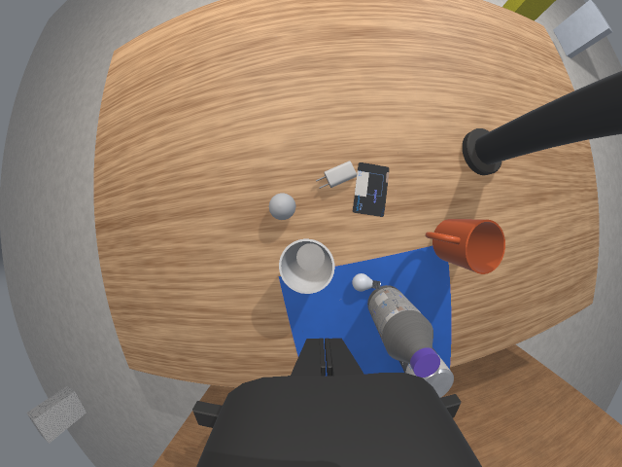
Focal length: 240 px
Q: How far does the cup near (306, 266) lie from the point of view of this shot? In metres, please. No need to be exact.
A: Roughly 0.40 metres.
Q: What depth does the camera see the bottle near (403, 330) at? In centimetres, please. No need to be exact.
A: It's roughly 25 centimetres from the lens.
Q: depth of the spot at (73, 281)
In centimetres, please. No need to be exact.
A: About 114 centimetres.
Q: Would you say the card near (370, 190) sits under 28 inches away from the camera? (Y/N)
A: Y
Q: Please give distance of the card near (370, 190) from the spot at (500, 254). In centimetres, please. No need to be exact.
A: Roughly 23 centimetres.
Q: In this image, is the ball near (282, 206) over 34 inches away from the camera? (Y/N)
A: N
